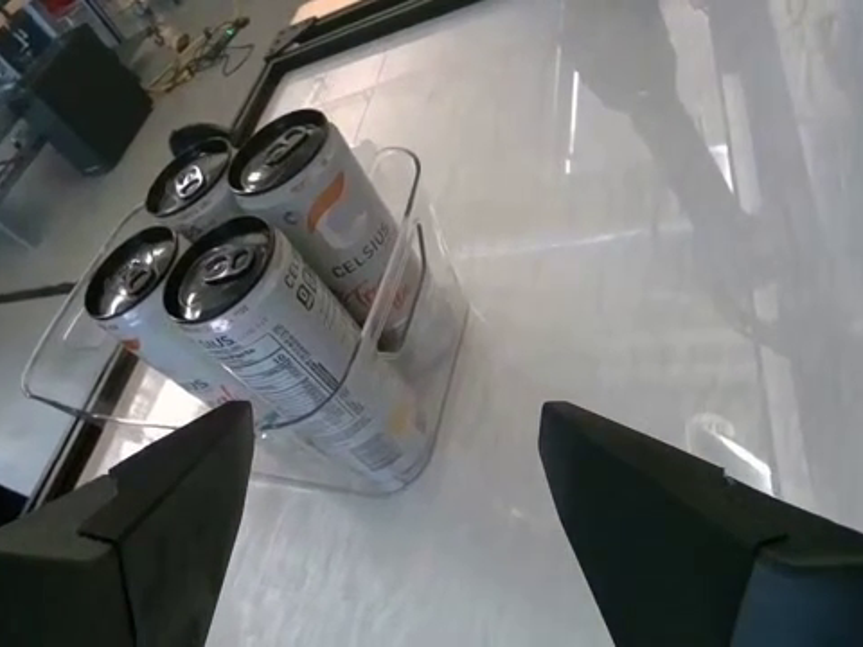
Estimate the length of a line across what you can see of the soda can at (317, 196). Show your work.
Physical span ≈ 8.7 cm
Endpoints: (254, 135), (385, 262)
Span in the image = √((385 - 254)² + (262 - 135)²) = 182 px
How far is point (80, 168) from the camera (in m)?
3.598
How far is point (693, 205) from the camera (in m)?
0.330
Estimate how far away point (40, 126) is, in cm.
335.0
